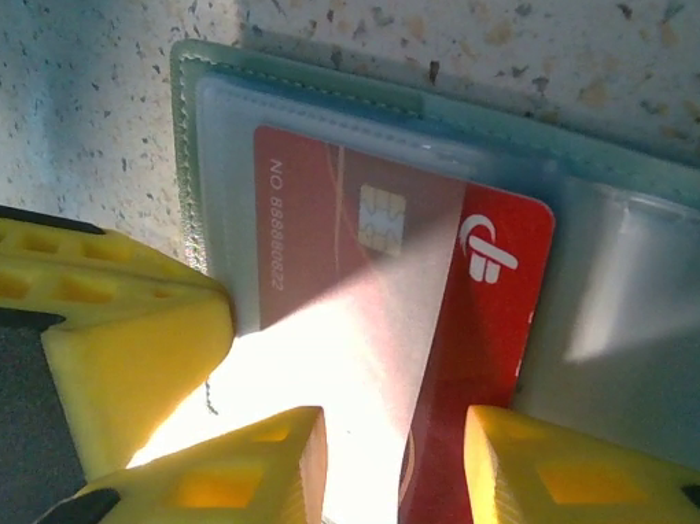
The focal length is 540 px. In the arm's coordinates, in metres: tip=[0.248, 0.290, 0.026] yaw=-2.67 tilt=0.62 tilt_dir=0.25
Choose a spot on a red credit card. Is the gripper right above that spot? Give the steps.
Red credit card: at (497, 310)
Where the gripper would land: (422, 407)
Gap right in the image ≈ 0.014 m
Gap up in the image ≈ 0.024 m
Image right, in the arm's axes = (cos(yaw), sin(yaw)) = (cos(-2.67), sin(-2.67)) = (-0.891, -0.454)
Image up, in the arm's axes = (-sin(yaw), cos(yaw)) = (0.454, -0.891)
Move = gap right * image right + gap up * image up = 0.014 * (-0.891, -0.454) + 0.024 * (0.454, -0.891) = (-0.002, -0.028) m
Target = tip + move = (0.248, 0.290) + (-0.002, -0.028) = (0.246, 0.262) m
Distance to move = sqrt((-0.002)^2 + (-0.028)^2) = 0.028 m
Lined up (within 0.02 m)? 0.028 >= 0.02, so no
